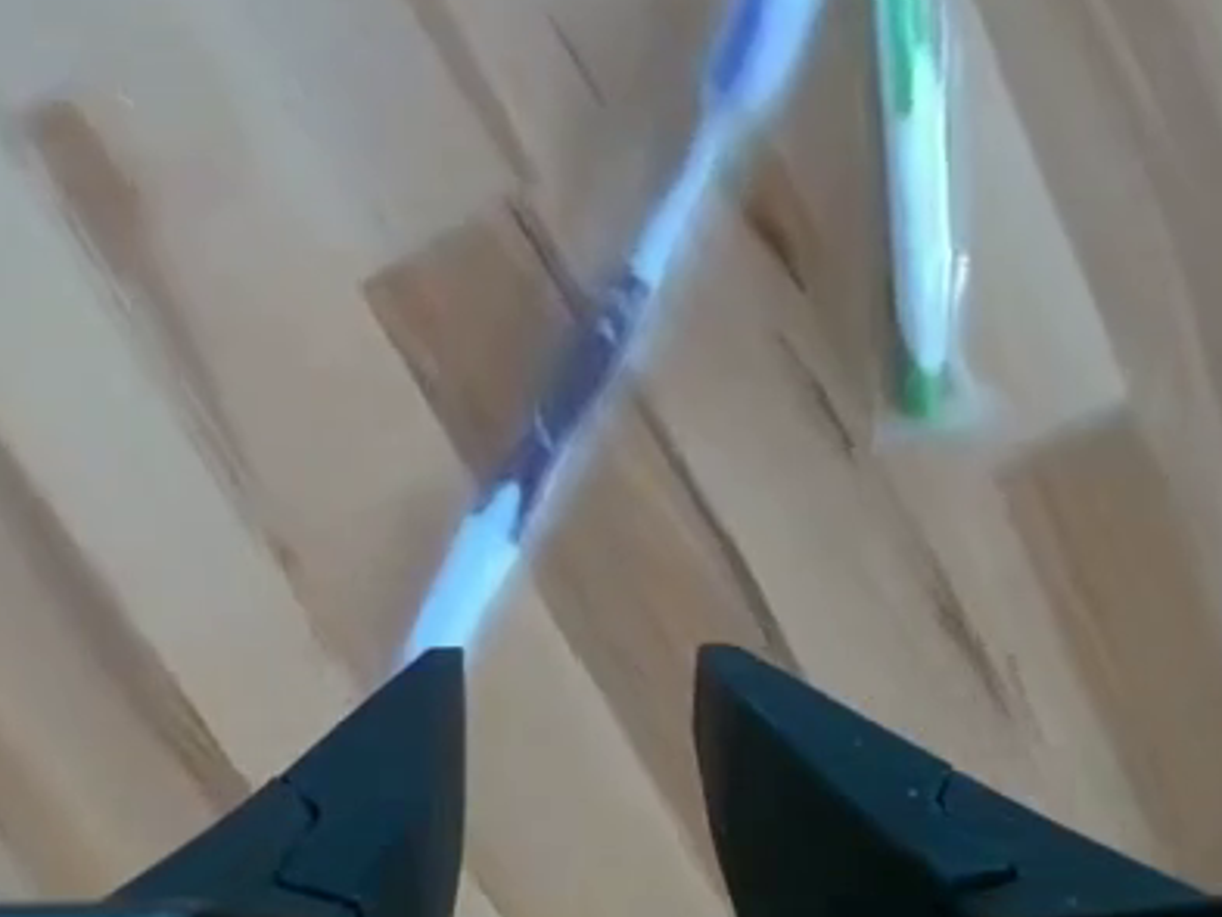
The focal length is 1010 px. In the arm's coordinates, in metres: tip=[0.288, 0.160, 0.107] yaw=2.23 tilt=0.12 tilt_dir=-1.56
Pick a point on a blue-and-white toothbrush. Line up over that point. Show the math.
Blue-and-white toothbrush: at (589, 371)
Where the gripper would land: (598, 442)
Gap right in the image ≈ -0.002 m
Gap up in the image ≈ 0.015 m
Image right, in the arm's axes = (cos(yaw), sin(yaw)) = (cos(2.23), sin(2.23)) = (-0.612, 0.790)
Image up, in the arm's axes = (-sin(yaw), cos(yaw)) = (-0.790, -0.612)
Move = gap right · image right + gap up · image up = -0.002 · (-0.612, 0.790) + 0.015 · (-0.790, -0.612) = (-0.011, -0.011) m
New position = tip + move = (0.288, 0.160) + (-0.011, -0.011) = (0.277, 0.149) m
Distance to move = √((-0.011)² + (-0.011)²) = 0.016 m
Lined up already (within 0.02 m)? 0.016 < 0.02, so yes
